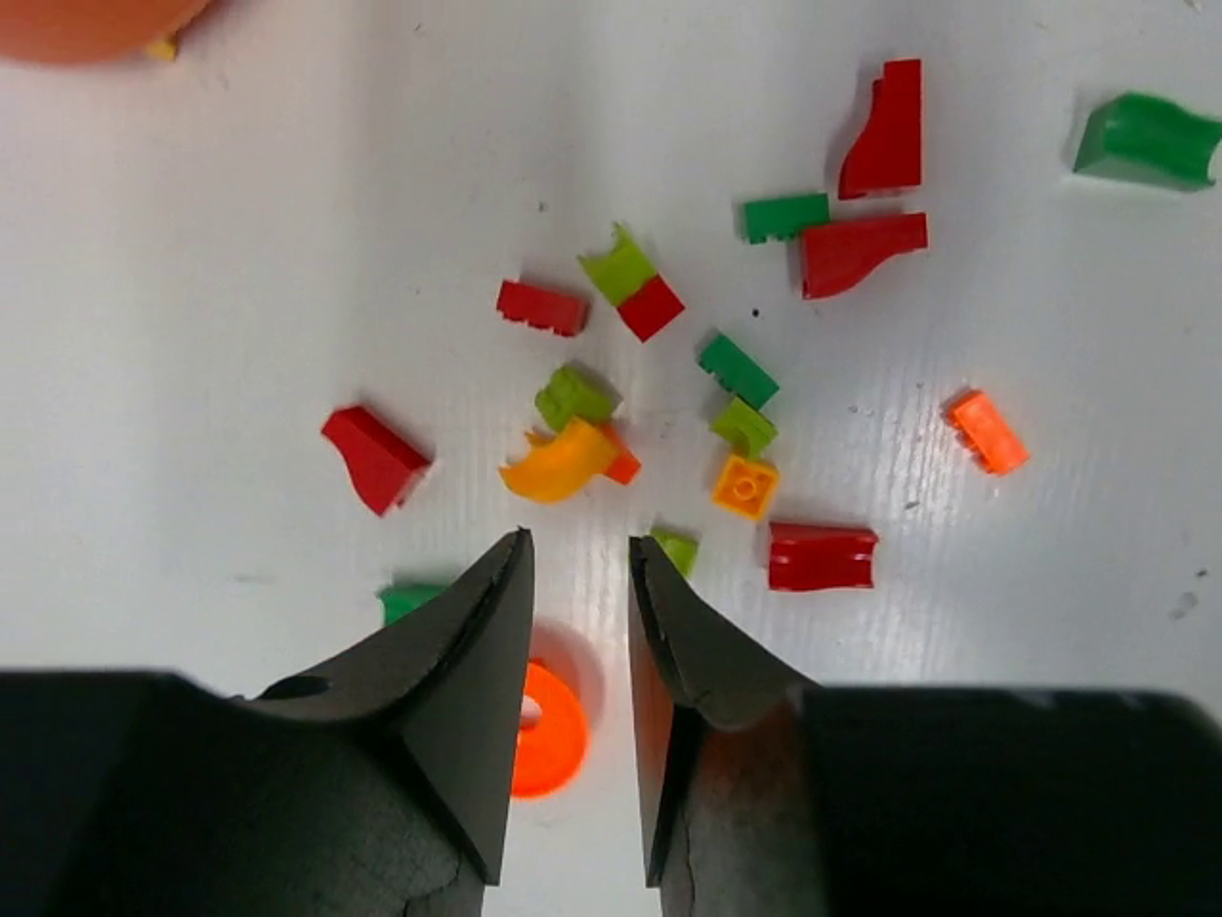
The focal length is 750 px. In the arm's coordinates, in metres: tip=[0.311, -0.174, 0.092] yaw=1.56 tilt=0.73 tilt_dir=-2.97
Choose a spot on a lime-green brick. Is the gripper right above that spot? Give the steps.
Lime-green brick: pixel (739, 425)
Where the gripper would land: (629, 485)
Gap right in the image ~ 0.031 m
Gap up in the image ~ 0.018 m
Image right, in the arm's axes = (cos(yaw), sin(yaw)) = (cos(1.56), sin(1.56)) = (0.011, 1.000)
Image up, in the arm's axes = (-sin(yaw), cos(yaw)) = (-1.000, 0.011)
Move = gap right * image right + gap up * image up = 0.031 * (0.011, 1.000) + 0.018 * (-1.000, 0.011) = (-0.018, 0.031) m
Target = tip + move = (0.311, -0.174) + (-0.018, 0.031) = (0.293, -0.143) m
Length of the move = sqrt((-0.018)**2 + 0.031**2) = 0.036 m
Lined up (within 0.02 m)? 0.036 >= 0.02, so no
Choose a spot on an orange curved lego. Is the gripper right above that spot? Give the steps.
Orange curved lego: pixel (562, 463)
Where the gripper would land: (629, 485)
Gap right in the image ~ -0.019 m
Gap up in the image ~ 0.007 m
Image right, in the arm's axes = (cos(yaw), sin(yaw)) = (cos(1.56), sin(1.56)) = (0.011, 1.000)
Image up, in the arm's axes = (-sin(yaw), cos(yaw)) = (-1.000, 0.011)
Move = gap right * image right + gap up * image up = -0.019 * (0.011, 1.000) + 0.007 * (-1.000, 0.011) = (-0.007, -0.019) m
Target = tip + move = (0.311, -0.174) + (-0.007, -0.019) = (0.304, -0.193) m
Length of the move = sqrt((-0.007)**2 + (-0.019)**2) = 0.02025 m
Lined up (within 0.02 m)? 0.02025 >= 0.02, so no
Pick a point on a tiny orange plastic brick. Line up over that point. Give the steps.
Tiny orange plastic brick: pixel (745, 491)
Where the gripper would land: (629, 485)
Gap right in the image ~ 0.033 m
Gap up in the image ~ -0.003 m
Image right, in the arm's axes = (cos(yaw), sin(yaw)) = (cos(1.56), sin(1.56)) = (0.011, 1.000)
Image up, in the arm's axes = (-sin(yaw), cos(yaw)) = (-1.000, 0.011)
Move = gap right * image right + gap up * image up = 0.033 * (0.011, 1.000) + (-0.003) * (-1.000, 0.011) = (0.003, 0.033) m
Target = tip + move = (0.311, -0.174) + (0.003, 0.033) = (0.314, -0.141) m
Length of the move = sqrt(0.003**2 + 0.033**2) = 0.033 m
Lined up to begin with (within 0.02 m)? 0.033 >= 0.02, so no
